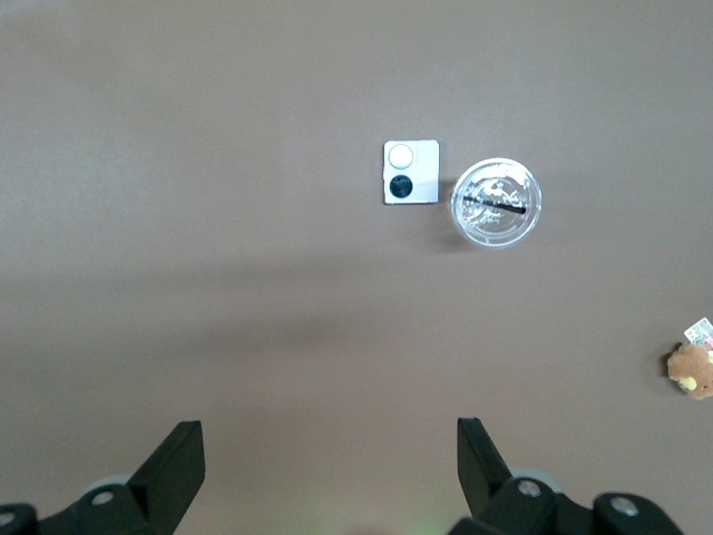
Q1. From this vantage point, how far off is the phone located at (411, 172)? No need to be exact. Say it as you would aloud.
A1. Five hundred ninety-eight millimetres.

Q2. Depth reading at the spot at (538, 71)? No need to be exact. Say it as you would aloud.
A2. Five hundred seventy-three millimetres.

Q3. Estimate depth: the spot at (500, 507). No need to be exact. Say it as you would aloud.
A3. Ninety-nine millimetres.

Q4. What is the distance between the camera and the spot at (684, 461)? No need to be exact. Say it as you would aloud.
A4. Six hundred fifty-three millimetres.

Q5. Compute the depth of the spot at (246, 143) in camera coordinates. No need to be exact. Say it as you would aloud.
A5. Six hundred five millimetres.

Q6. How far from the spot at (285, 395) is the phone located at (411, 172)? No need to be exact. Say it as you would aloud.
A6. Three hundred eighty-three millimetres.

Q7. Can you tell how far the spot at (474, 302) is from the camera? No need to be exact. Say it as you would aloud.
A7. Six hundred twenty-eight millimetres.

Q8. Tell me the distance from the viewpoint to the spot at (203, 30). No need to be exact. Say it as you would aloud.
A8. Five hundred eighty-three millimetres.

